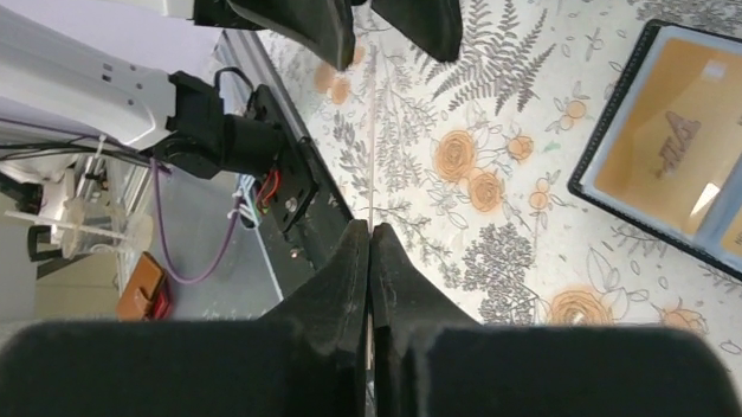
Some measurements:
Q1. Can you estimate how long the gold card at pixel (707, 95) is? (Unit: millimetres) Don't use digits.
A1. eighty-five millimetres

